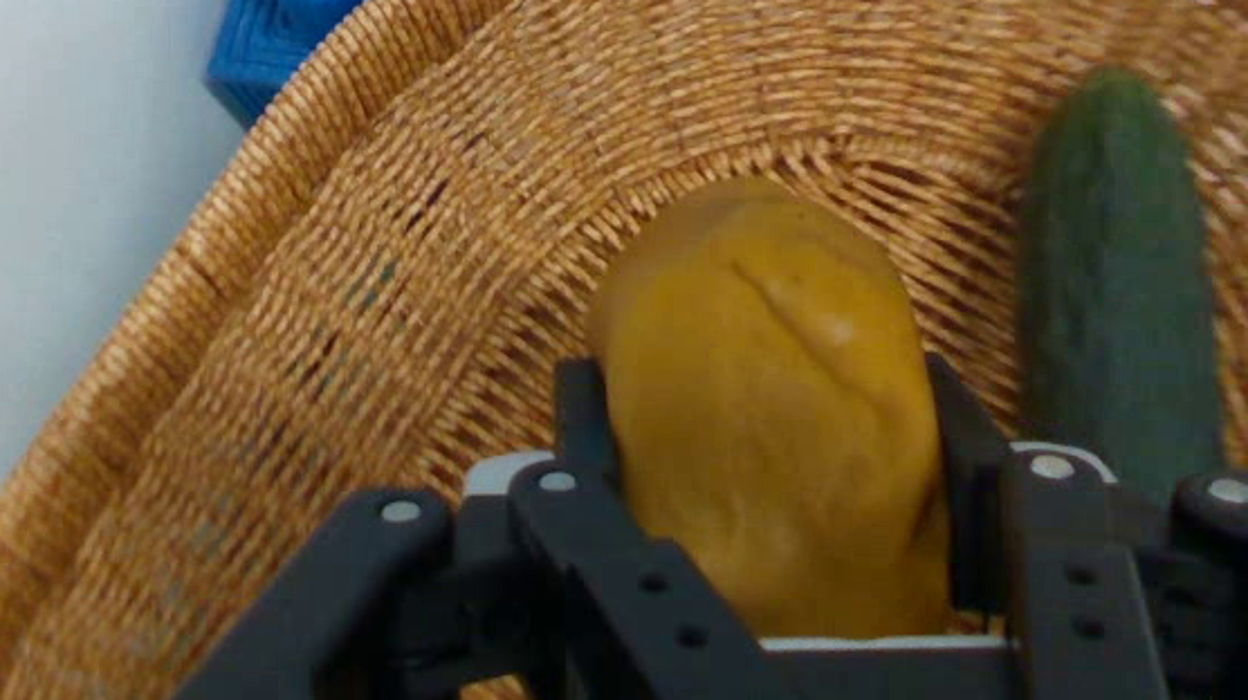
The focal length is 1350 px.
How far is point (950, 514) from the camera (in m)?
0.16
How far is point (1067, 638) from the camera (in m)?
0.11
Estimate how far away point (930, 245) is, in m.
0.32
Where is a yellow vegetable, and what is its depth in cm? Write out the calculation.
Location: (750, 326)
Endpoints: (623, 454), (927, 384)
Span in the image = sqrt((927 - 623)^2 + (454 - 384)^2) = 312 px
True span ≈ 3.8 cm
Distance from the camera = focal length * true span / span in the image = 1350 * 3.8 / 312 = 16.4 cm
